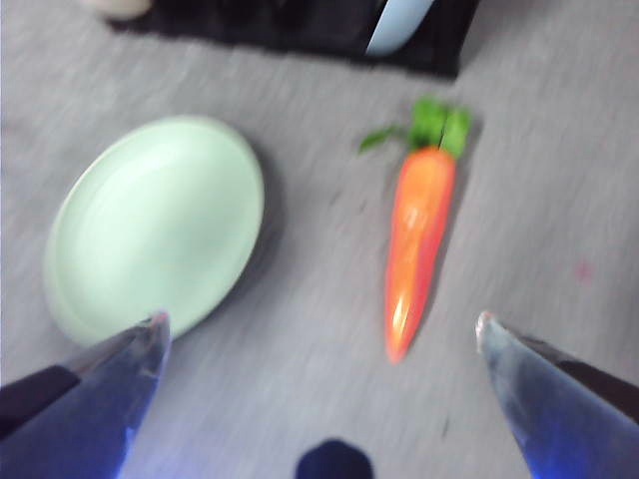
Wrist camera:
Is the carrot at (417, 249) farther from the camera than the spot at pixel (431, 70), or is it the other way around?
The spot at pixel (431, 70)
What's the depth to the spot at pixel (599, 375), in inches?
3.8 inches
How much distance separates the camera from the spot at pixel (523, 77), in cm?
35.7 centimetres
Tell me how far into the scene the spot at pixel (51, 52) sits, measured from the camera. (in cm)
53.7 centimetres
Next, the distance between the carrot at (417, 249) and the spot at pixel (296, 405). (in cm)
13.8 centimetres
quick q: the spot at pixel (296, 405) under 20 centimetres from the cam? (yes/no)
No
